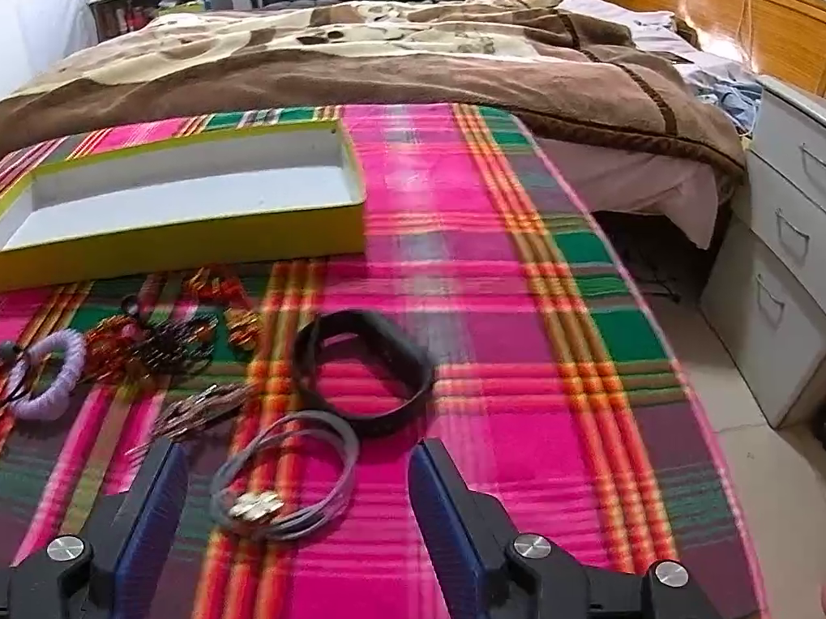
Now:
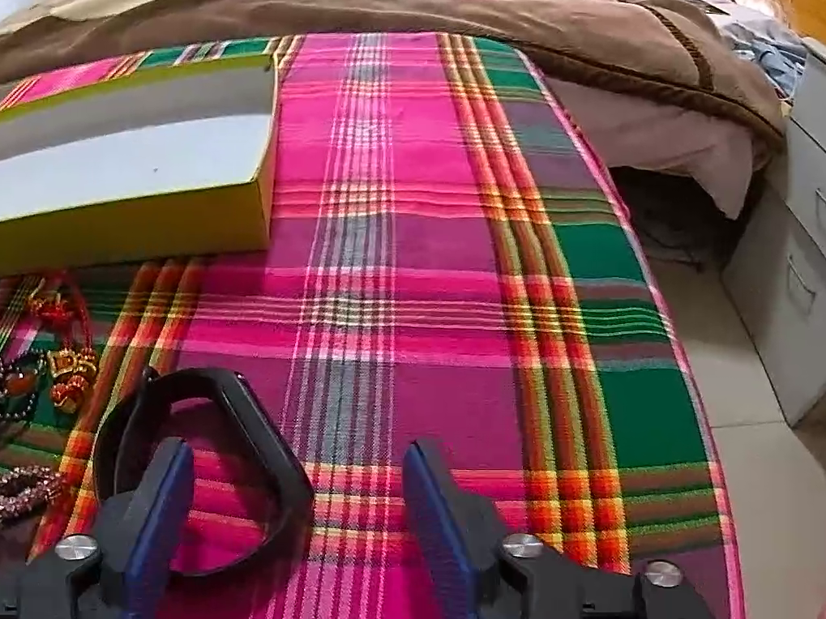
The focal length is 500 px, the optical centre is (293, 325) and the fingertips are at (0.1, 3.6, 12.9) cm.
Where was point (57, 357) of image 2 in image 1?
[232, 315]
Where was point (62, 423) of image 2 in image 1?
[240, 358]
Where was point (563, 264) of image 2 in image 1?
[561, 255]
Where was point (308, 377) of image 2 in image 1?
[412, 323]
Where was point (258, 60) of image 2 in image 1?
[322, 125]
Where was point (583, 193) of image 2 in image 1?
[571, 215]
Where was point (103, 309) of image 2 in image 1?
[251, 289]
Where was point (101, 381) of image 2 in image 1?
[265, 332]
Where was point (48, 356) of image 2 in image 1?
[220, 316]
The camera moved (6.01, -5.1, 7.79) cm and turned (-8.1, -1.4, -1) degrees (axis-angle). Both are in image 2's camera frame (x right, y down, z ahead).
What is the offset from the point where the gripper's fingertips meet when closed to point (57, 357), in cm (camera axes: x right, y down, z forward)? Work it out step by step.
Match in image 1: (232, 315)
Lens distortion: too large to triangulate
Estimated depth ≈ 16.2 cm
Right of the camera ≈ -8.3 cm
Down from the camera ≈ 1.1 cm
From the fingertips = (right, down, depth) - fingertips = (-8.3, 1.1, 16.2) - (0.1, 3.6, 12.9) = (-8.4, -2.5, 3.3) cm
If I closed now, would that point be between the fingertips? no
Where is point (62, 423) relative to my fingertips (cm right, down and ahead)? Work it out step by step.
Match in image 1: (240, 358)
Lens distortion: too large to triangulate
Estimated depth ≈ 15.5 cm
Right of the camera ≈ -7.9 cm
Down from the camera ≈ 3.3 cm
From the fingertips = (right, down, depth) - fingertips = (-7.9, 3.3, 15.5) - (0.1, 3.6, 12.9) = (-8.0, -0.3, 2.6) cm
If I closed now, would that point be between the fingertips? no
